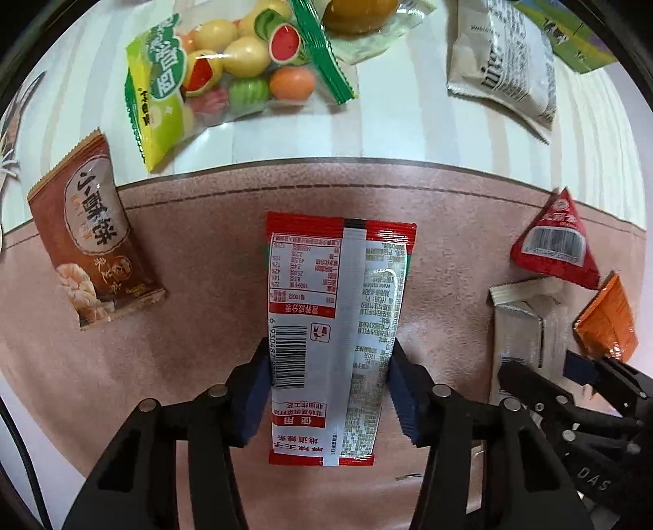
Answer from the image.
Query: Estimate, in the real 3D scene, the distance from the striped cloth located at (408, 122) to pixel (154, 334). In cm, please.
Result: 19.5cm
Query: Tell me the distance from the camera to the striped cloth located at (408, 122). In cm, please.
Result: 10.7cm
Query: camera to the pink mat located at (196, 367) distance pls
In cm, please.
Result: 13.5cm
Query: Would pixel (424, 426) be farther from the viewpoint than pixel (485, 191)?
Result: nope
